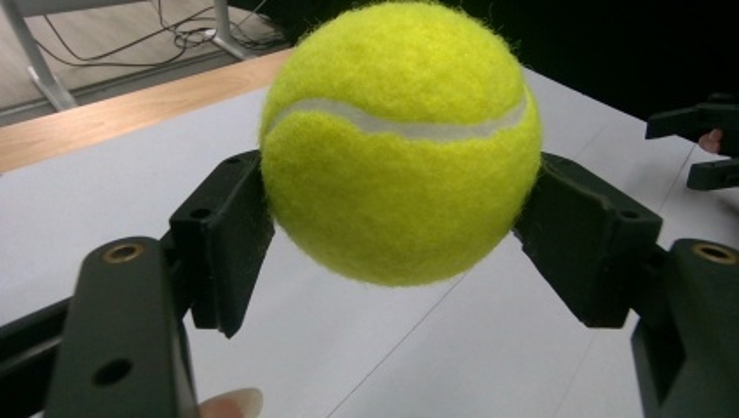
3D distance between the surface at (208, 28) and the surface at (624, 347)	227.4 centimeters.
the surface at (356, 384) z-depth	21.2 centimeters.
3D distance between the surface at (70, 21) and the surface at (356, 384)	241.4 centimeters.
closer to viewer the surface at (471, 291) vs the surface at (173, 32)	The surface at (471, 291).
the surface at (284, 267) or the surface at (70, 21) in front	The surface at (284, 267).
